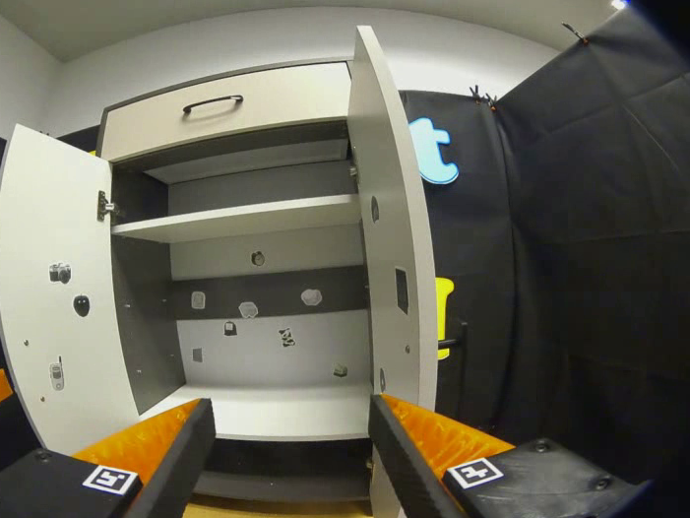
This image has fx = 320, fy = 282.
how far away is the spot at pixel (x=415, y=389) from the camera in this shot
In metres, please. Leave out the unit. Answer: 0.238
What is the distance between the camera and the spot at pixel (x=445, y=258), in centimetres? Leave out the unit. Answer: 102.2
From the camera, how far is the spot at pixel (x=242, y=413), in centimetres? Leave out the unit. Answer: 58.1
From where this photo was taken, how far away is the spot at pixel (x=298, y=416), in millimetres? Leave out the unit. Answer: 580
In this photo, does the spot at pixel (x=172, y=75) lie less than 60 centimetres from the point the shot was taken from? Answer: No.
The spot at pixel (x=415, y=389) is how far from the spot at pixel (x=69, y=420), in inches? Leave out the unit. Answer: 19.7
